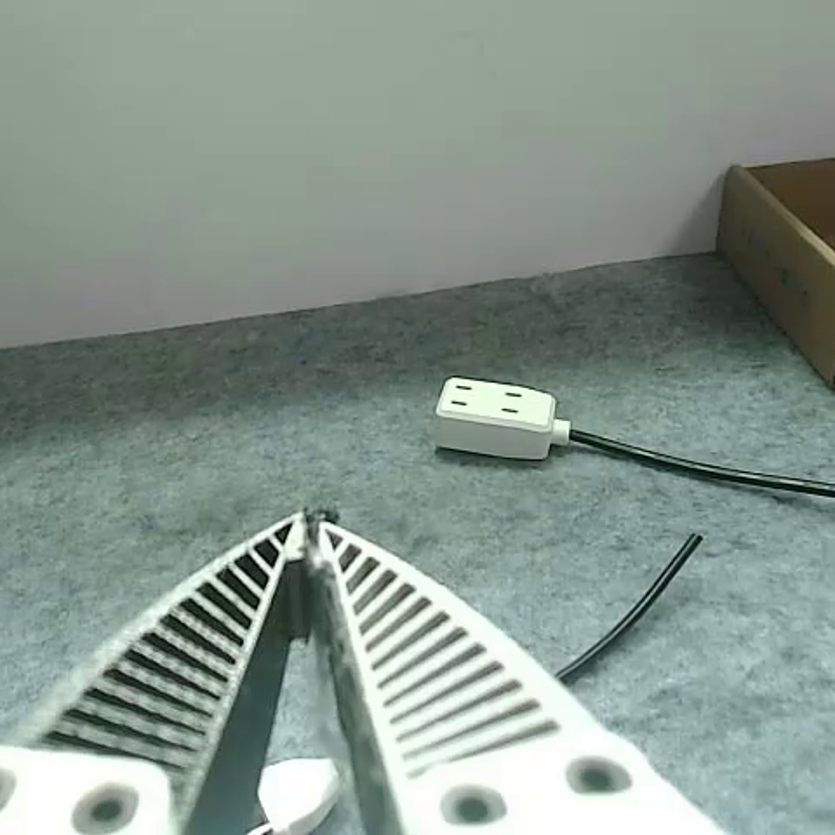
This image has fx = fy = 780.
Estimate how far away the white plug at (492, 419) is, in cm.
32.9
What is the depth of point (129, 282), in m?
0.46
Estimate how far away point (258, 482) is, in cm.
34.6
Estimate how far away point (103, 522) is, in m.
0.34
